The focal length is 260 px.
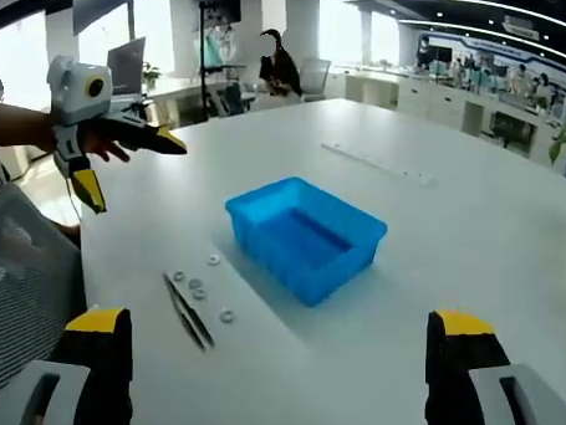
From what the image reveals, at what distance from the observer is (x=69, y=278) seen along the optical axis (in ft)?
0.870

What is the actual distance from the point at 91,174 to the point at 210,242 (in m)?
0.179

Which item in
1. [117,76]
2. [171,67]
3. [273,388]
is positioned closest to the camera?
[273,388]

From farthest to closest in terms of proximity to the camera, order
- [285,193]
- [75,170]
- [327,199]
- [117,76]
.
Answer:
1. [117,76]
2. [285,193]
3. [327,199]
4. [75,170]

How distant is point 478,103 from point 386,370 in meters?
2.972

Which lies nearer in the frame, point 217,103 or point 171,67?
point 217,103

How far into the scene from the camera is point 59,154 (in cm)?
22.0

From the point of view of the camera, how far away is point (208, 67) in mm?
1821

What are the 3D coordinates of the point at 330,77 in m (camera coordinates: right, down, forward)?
(0.607, -1.715, 3.003)

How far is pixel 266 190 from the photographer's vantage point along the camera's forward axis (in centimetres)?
35.9

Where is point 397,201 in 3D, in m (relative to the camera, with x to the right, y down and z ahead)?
(0.195, -0.016, 0.419)

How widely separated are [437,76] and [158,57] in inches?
183.91

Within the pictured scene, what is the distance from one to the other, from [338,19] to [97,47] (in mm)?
4150

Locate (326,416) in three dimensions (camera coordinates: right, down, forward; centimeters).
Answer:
(3.4, 16.3, 16.0)

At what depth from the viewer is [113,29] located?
98.36 inches

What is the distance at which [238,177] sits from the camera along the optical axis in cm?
50.6

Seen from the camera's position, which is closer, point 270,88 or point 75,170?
point 75,170

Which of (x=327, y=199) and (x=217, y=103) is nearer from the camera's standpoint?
(x=327, y=199)

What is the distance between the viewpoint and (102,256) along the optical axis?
31.0cm

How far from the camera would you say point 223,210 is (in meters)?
0.410

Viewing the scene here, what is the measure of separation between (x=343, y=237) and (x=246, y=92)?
3.187 metres

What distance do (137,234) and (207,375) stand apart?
251 millimetres

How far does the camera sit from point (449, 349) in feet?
0.229
